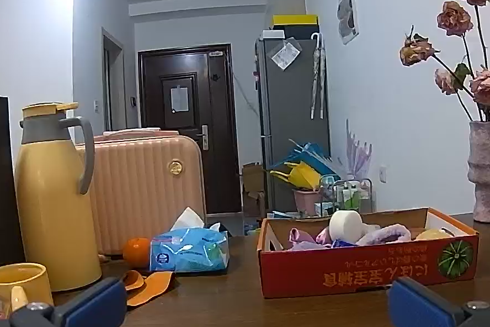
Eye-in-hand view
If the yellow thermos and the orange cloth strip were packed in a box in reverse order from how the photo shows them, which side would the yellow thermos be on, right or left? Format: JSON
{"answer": "right"}

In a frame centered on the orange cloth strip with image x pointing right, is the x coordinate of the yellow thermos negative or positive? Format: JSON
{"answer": "negative"}

